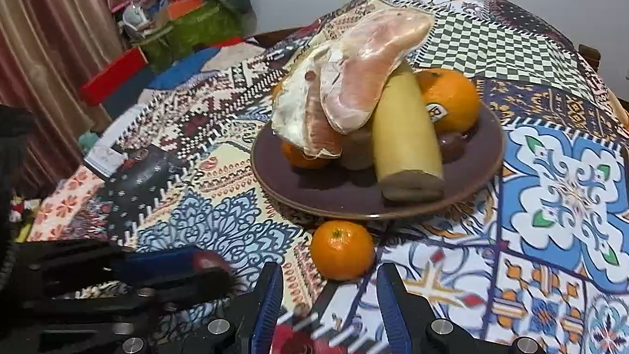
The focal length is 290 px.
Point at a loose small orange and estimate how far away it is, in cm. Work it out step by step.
Position in the image: (343, 249)
Edges: (310, 250), (374, 250)
Apparent size = 374 - 310 = 64 px
True size ≈ 3.4 cm
Depth = focal length · true size / apparent size = 290 · 3.4 / 64 = 15.4 cm
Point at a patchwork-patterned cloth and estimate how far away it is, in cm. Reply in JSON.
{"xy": [568, 190], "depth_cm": 15.9}
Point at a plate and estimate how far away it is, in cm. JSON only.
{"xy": [487, 166], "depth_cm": 16.0}
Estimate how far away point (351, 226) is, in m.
0.152
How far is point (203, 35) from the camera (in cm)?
127.4
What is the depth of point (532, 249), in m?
0.135
